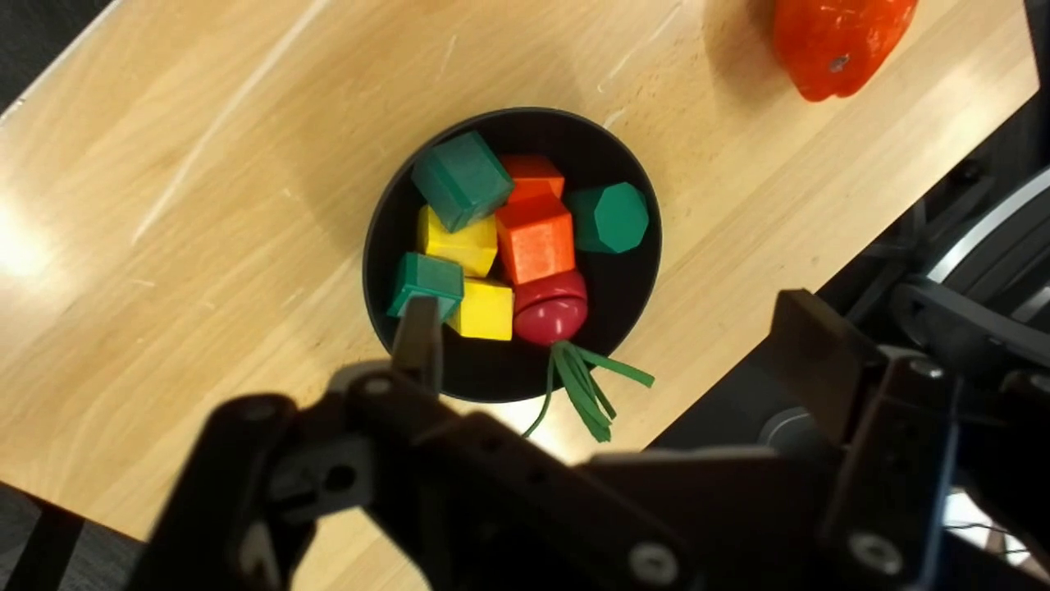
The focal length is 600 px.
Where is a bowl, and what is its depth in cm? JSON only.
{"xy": [494, 368], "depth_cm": 38.1}
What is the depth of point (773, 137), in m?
0.42
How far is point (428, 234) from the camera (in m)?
0.33
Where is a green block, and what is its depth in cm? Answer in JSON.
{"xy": [461, 179], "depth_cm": 31.3}
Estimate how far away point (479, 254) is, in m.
0.34
